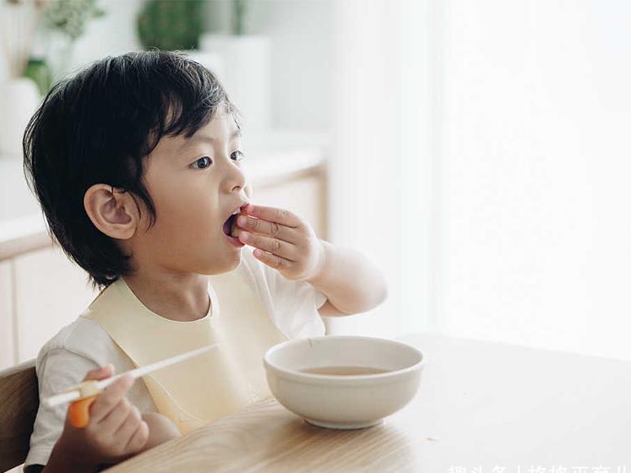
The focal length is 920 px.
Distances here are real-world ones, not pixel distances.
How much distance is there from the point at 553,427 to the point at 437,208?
5.81 feet

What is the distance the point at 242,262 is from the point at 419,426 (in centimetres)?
53

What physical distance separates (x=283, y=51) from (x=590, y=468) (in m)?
2.48

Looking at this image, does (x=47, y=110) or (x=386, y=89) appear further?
(x=386, y=89)

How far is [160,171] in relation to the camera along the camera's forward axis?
1.23 m

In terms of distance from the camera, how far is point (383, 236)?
2.85m

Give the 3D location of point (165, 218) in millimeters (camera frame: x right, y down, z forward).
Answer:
(-206, -25, 1253)

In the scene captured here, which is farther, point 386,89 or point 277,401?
point 386,89

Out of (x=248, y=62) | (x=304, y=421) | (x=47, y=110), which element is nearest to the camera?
(x=304, y=421)

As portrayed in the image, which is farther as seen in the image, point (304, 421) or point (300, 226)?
point (300, 226)

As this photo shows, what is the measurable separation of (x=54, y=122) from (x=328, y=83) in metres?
1.94

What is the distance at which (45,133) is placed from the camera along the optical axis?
1.24 meters

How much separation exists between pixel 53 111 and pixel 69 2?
1571 mm

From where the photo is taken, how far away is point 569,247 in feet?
8.34

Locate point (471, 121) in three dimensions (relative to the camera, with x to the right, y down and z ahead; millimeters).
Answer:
(454, -335, 2660)

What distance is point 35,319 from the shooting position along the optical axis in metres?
1.96

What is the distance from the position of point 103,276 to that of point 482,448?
2.08ft

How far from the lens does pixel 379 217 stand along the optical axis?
9.40ft

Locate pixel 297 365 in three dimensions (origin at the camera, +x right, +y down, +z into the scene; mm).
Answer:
(-21, 152, 1077)

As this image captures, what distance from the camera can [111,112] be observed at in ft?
3.98

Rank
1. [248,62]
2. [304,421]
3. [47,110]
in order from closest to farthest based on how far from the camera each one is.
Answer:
[304,421]
[47,110]
[248,62]

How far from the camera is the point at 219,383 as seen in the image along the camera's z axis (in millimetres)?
1279

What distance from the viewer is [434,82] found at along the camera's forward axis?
8.82 feet
